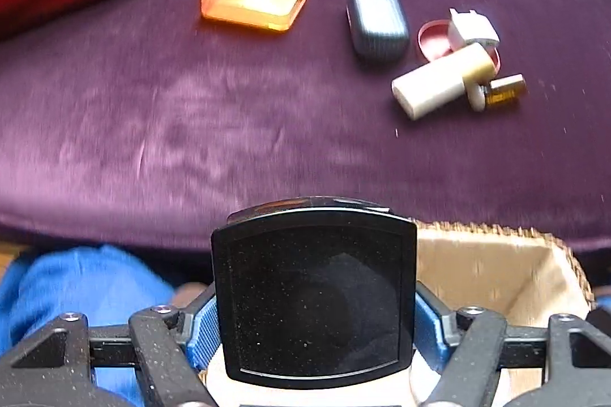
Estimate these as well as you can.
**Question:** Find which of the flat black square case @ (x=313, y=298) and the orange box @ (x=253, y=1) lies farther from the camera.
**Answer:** The orange box

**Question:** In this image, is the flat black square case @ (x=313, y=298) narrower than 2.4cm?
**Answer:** No

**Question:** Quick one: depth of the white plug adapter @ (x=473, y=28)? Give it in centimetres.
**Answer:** 31.7cm

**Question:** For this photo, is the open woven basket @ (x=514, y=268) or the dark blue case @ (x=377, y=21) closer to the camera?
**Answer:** The open woven basket

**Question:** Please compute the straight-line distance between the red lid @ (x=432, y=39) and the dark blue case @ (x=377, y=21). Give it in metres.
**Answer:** 0.061m

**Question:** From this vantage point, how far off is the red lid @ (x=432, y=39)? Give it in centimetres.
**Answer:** 35.2cm

